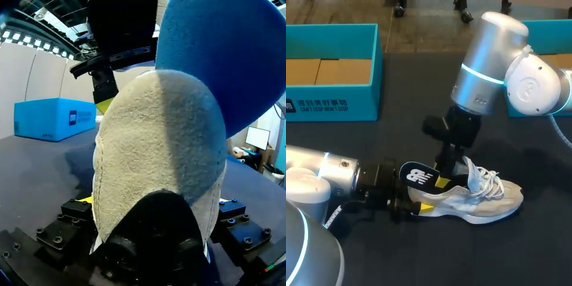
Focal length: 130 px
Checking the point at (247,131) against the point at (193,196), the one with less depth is the point at (193,196).
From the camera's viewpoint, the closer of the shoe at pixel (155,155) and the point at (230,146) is the shoe at pixel (155,155).
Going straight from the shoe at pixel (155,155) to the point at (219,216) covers 65 mm.
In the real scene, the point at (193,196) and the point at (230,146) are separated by 1972 mm, point to point.
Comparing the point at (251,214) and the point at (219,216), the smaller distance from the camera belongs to the point at (219,216).
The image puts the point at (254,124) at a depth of 1989 mm.
